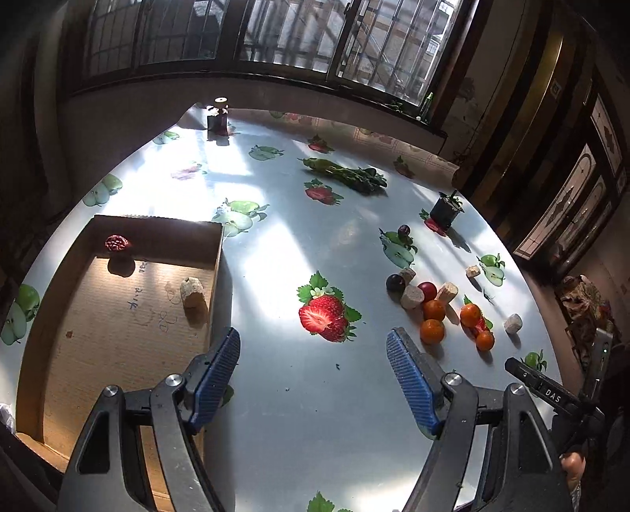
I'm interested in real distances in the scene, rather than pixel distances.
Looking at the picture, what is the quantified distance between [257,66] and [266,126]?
0.831 metres

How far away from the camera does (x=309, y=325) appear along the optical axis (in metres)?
0.259

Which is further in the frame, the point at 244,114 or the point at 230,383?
the point at 244,114

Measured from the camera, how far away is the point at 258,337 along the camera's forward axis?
234 mm

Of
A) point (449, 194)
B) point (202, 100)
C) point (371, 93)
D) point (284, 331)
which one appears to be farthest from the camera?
point (371, 93)

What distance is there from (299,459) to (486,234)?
0.628 metres

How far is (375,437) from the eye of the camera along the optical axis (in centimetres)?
18.8

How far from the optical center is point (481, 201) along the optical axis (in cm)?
119.0

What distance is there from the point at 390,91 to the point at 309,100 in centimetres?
51.4

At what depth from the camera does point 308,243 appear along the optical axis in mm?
343

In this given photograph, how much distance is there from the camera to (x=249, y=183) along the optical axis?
41.4 centimetres

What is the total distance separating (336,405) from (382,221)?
334 millimetres

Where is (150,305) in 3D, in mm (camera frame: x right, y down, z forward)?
(-175, 43, 214)

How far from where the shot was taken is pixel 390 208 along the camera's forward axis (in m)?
0.484

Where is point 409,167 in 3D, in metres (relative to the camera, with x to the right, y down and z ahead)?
(0.306, -0.311, 0.686)

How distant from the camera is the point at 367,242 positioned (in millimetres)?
382
